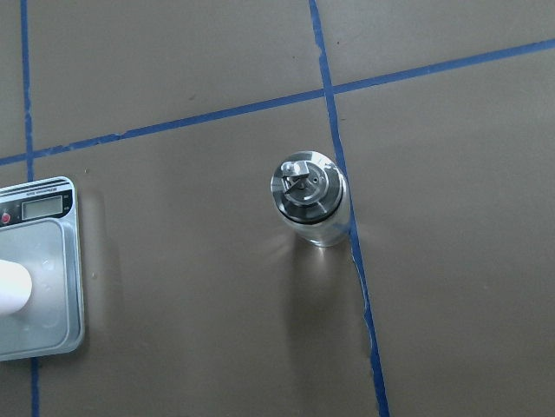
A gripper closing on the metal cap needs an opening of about 5.1 centimeters.
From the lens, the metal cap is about 28.0 centimeters away.
